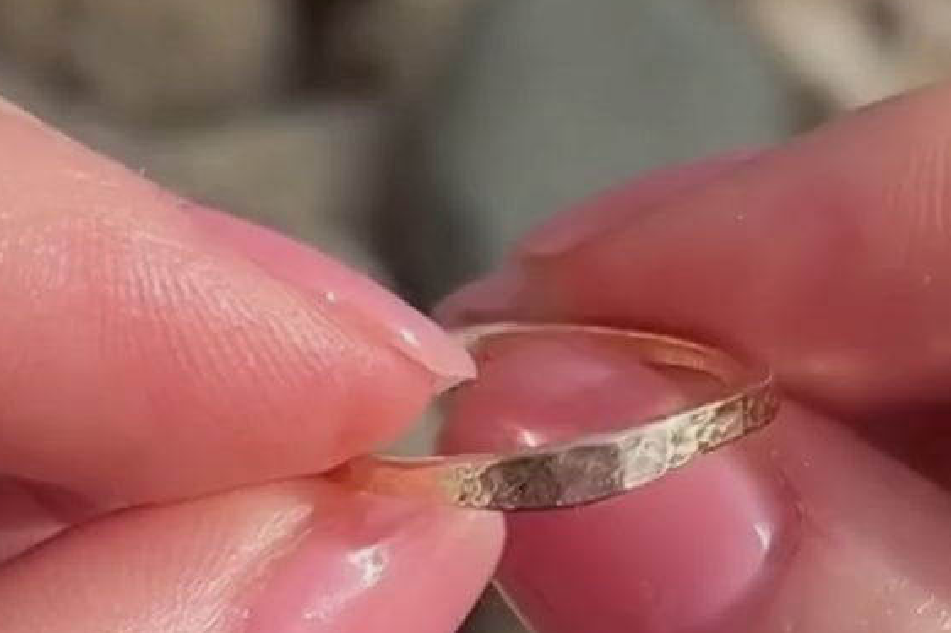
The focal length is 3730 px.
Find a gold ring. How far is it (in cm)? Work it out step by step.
Pixel: (585, 453)
Edges: (336, 478), (774, 387)
Apparent span = sqrt((774 - 336)^2 + (478 - 387)^2) = 447 px
Actual span ≈ 1.9 cm
Distance from the camera = focal length * actual span / apparent span = 3730 * 1.9 / 447 = 15.9 cm
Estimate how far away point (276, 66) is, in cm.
31.4
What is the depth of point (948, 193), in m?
0.171
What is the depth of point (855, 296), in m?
0.172
